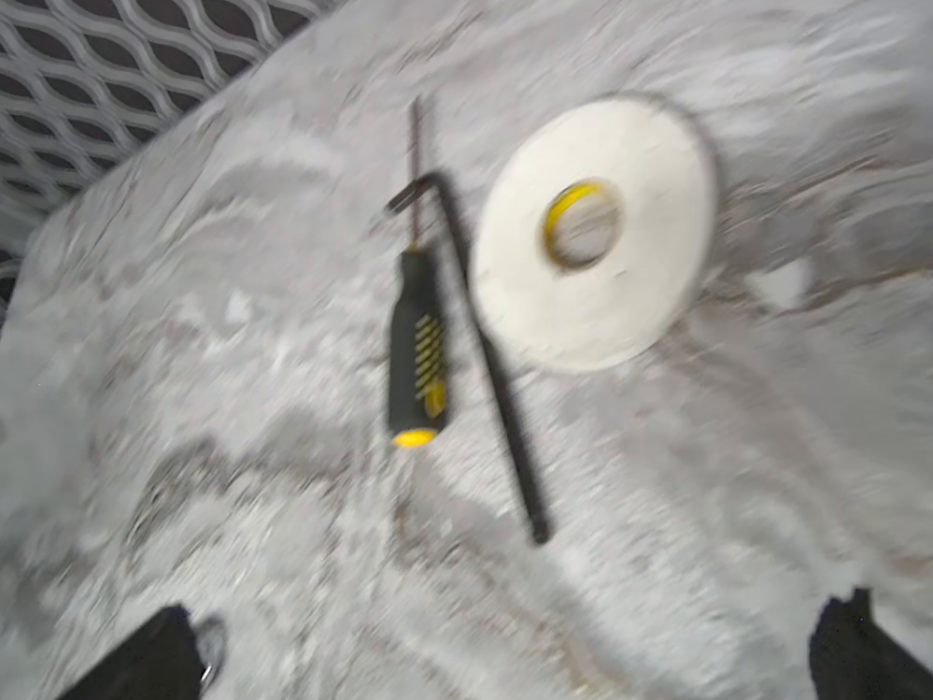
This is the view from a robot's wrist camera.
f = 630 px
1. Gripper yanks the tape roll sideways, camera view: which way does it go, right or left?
Left.
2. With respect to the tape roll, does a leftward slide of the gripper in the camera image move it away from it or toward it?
Away from it.
